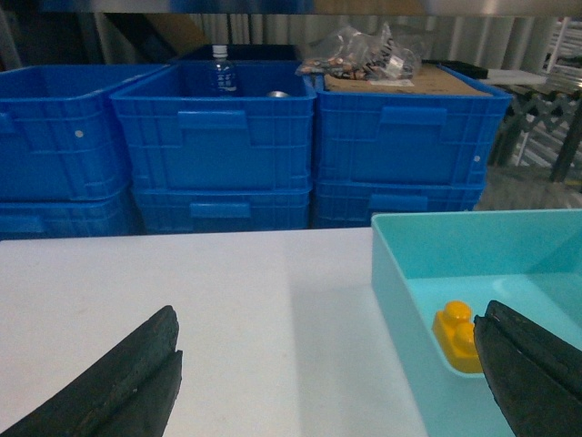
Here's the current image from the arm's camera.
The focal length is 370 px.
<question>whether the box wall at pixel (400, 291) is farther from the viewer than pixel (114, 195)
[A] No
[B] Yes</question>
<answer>A</answer>
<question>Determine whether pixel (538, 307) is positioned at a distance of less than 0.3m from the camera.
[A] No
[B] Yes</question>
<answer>A</answer>
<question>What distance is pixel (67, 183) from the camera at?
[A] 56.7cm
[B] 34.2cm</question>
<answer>A</answer>
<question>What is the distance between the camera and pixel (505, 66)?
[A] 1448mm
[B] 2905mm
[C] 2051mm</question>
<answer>C</answer>
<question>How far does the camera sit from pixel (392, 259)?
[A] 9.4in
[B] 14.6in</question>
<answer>B</answer>
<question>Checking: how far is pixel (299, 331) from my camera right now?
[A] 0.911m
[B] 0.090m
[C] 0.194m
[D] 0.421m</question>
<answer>D</answer>
